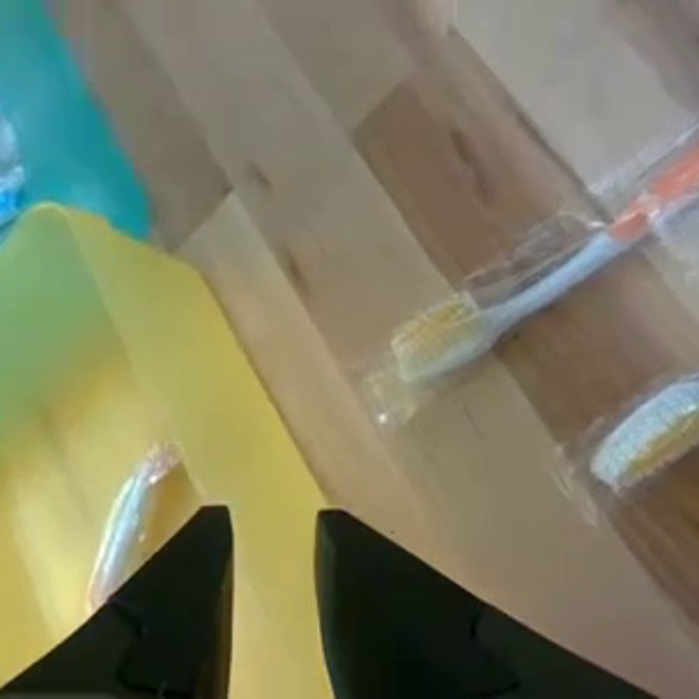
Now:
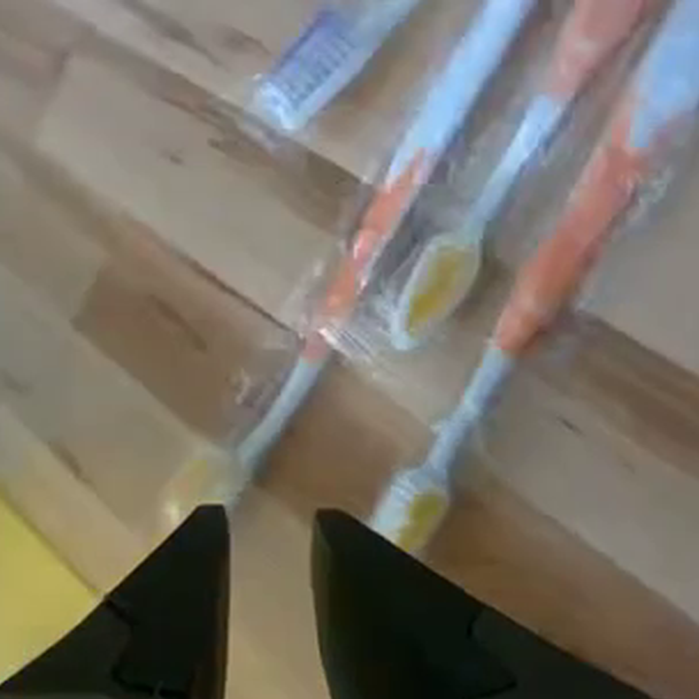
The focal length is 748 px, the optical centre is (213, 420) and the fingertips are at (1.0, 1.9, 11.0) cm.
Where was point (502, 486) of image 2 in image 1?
out of view
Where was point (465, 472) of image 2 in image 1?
out of view
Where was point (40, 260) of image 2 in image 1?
[334, 57]
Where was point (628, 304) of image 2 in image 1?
out of view
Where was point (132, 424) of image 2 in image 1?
[379, 254]
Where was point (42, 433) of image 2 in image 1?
[272, 235]
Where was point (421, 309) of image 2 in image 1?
out of view
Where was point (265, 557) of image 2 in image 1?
[482, 431]
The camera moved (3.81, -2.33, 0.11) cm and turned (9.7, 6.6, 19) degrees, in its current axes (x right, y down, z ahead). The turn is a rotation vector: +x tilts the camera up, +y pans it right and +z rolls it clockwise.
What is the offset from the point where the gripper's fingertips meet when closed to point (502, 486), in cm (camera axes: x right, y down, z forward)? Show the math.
Match in image 1: out of view, so can't triangulate
Depth by eye ~ 18.4 cm
Right of the camera = (x - centre x) * depth / focal length = (502 - 213) * 18.4 / 748 = 7.1 cm
Down from the camera = (y - centre y) * depth / focal length = (486 - 420) * 18.4 / 748 = 1.6 cm
Offset = (right, down, depth) - fingertips = (7.1, 1.6, 18.4) - (1.0, 1.9, 11.0) = (6.1, -0.3, 7.4) cm
If I closed now, would that point be between the fingertips? no
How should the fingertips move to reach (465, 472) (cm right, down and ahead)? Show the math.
Match in image 1: out of view, so can't triangulate
Depth by eye ~ 18.8 cm
Right of the camera = (x - centre x) * depth / focal length = (465 - 213) * 18.8 / 748 = 6.3 cm
Down from the camera = (y - centre y) * depth / focal length = (472 - 420) * 18.8 / 748 = 1.3 cm
Offset = (right, down, depth) - fingertips = (6.3, 1.3, 18.8) - (1.0, 1.9, 11.0) = (5.3, -0.6, 7.8) cm
If I closed now, would that point be between the fingertips? no
